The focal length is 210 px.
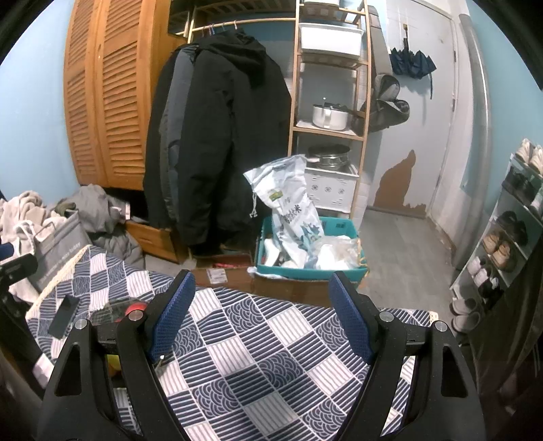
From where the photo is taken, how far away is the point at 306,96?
88.3cm

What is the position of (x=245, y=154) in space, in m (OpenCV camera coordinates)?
(-0.053, -0.206, 0.637)

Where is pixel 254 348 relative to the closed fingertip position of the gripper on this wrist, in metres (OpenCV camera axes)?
(-0.019, 0.230, 0.246)

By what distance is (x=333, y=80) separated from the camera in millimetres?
810

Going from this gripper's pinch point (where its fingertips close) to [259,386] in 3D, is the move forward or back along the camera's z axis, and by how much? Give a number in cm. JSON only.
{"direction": "forward", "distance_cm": 17.7}

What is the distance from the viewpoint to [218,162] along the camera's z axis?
61.5 cm

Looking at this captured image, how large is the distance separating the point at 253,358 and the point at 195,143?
1.903 feet

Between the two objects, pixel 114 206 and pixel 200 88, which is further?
pixel 114 206

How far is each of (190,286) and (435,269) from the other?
4.966 feet

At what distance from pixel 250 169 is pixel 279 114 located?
11.54 inches

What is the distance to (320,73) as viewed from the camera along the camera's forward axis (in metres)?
0.80

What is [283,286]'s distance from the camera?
25.02 inches

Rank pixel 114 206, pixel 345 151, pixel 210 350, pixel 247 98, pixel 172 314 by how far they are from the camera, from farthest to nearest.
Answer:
pixel 114 206 > pixel 345 151 > pixel 247 98 > pixel 210 350 > pixel 172 314

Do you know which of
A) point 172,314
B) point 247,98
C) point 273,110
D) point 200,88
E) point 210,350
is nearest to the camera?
point 172,314

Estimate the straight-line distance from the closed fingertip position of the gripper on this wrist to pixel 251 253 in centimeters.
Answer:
79.8

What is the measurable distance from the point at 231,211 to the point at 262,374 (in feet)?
1.78

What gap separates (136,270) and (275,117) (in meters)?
0.71

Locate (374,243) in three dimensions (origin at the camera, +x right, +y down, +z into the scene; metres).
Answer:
(0.747, 0.160, 1.259)

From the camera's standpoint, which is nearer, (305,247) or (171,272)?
(305,247)

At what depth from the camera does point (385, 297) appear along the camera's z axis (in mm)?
891

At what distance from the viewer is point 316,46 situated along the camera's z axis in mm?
517

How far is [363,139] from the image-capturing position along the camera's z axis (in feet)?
2.23

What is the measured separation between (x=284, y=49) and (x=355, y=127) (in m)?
0.53

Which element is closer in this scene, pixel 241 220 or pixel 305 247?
pixel 305 247

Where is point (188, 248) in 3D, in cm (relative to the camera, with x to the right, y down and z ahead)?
(-39.3, 15.2, 106.2)

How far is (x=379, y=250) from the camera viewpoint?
1195 millimetres

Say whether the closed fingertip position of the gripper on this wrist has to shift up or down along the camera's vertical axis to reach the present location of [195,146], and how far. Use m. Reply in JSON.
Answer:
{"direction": "up", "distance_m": 0.254}
